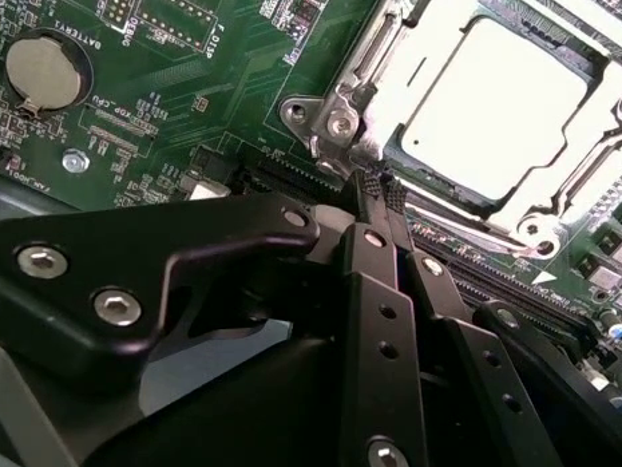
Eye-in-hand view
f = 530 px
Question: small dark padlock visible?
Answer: no

Question: How much distance separates the camera from the coin battery? Reply in plain English.
Answer: The coin battery sits 0.145 m from the camera.

